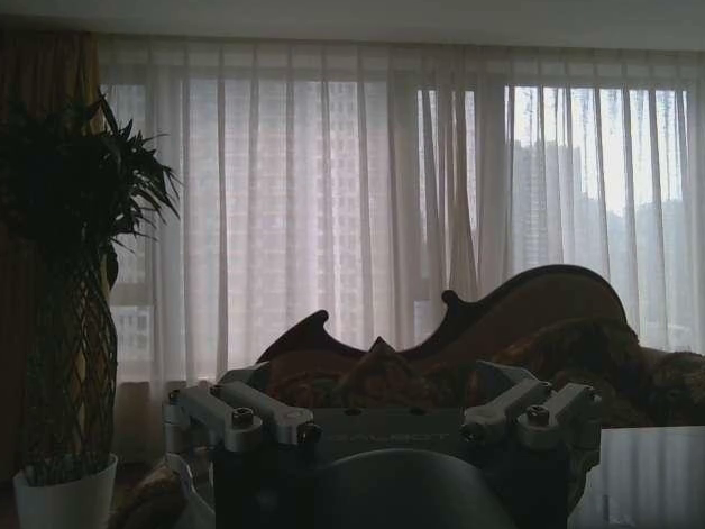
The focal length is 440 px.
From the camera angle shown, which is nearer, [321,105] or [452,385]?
[452,385]

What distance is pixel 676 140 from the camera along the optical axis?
8.664 feet

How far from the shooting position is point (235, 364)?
2.351 m

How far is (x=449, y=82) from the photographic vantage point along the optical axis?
8.368 ft

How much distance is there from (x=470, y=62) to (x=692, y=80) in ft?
4.503

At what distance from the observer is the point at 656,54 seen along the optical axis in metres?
2.633

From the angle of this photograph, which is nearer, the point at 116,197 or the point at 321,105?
the point at 116,197

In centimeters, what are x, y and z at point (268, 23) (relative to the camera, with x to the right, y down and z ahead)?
(-41.8, -120.6, 219.2)

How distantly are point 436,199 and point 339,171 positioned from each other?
57.1 cm

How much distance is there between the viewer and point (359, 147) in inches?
97.84

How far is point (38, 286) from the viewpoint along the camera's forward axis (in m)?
2.136

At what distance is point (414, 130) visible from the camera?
252.2 centimetres

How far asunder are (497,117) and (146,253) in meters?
2.143

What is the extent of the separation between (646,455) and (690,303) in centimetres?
264.3

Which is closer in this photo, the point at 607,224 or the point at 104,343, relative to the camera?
the point at 104,343

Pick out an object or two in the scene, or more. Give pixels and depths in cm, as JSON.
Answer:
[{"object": "tabletop", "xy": [648, 475], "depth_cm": 48.8}]

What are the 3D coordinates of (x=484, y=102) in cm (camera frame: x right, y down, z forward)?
(77.2, -94.9, 258.0)

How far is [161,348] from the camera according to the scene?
237.1cm
